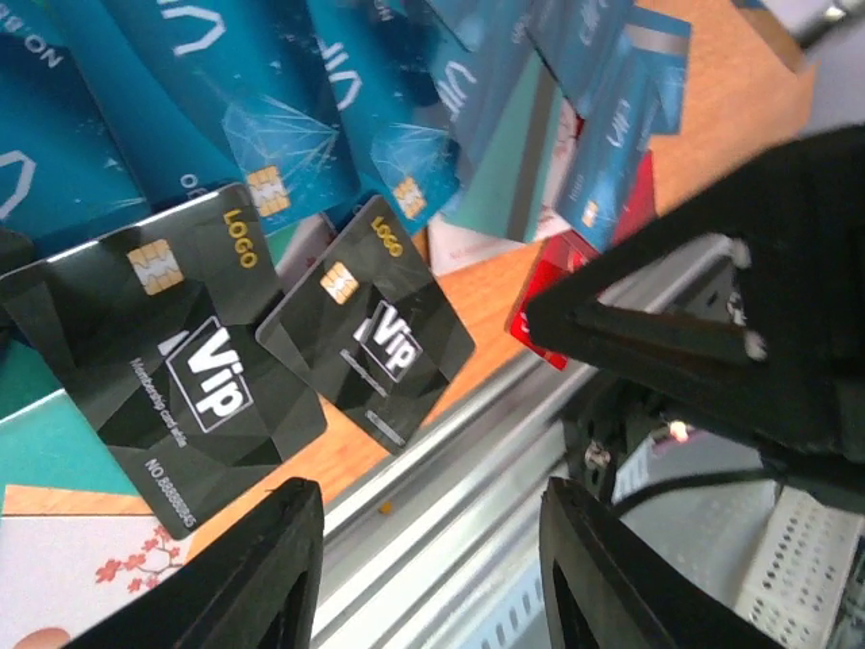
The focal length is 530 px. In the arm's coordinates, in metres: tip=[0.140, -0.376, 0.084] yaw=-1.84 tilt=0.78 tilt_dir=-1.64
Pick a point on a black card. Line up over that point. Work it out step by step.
Black card: pixel (139, 317)
Spot straight below the gripper: (252, 386)
Error right in the picture ~ -0.026 m
Error up in the picture ~ 0.025 m
Picture right, in the arm's axes = (cos(yaw), sin(yaw)) = (cos(-1.84), sin(-1.84)) = (-0.266, -0.964)
Picture up, in the arm's axes = (-sin(yaw), cos(yaw)) = (0.964, -0.266)
Move = error right * picture right + error up * picture up = -0.026 * (-0.266, -0.964) + 0.025 * (0.964, -0.266) = (0.031, 0.018) m
Target = tip + move = (0.140, -0.376) + (0.031, 0.018) = (0.171, -0.358) m
Distance to move = sqrt(0.031**2 + 0.018**2) = 0.036 m
Lined up already (within 0.02 m)? 0.036 >= 0.02, so no
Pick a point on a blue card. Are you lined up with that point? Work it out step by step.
Blue card: pixel (214, 95)
Spot straight below the gripper: (252, 386)
Error right in the picture ~ -0.003 m
Error up in the picture ~ 0.073 m
Picture right, in the arm's axes = (cos(yaw), sin(yaw)) = (cos(-1.84), sin(-1.84)) = (-0.266, -0.964)
Picture up, in the arm's axes = (-sin(yaw), cos(yaw)) = (0.964, -0.266)
Move = error right * picture right + error up * picture up = -0.003 * (-0.266, -0.964) + 0.073 * (0.964, -0.266) = (0.071, -0.017) m
Target = tip + move = (0.140, -0.376) + (0.071, -0.017) = (0.211, -0.393) m
Distance to move = sqrt(0.071**2 + (-0.017)**2) = 0.073 m
Lined up (within 0.02 m)? 0.073 >= 0.02, so no
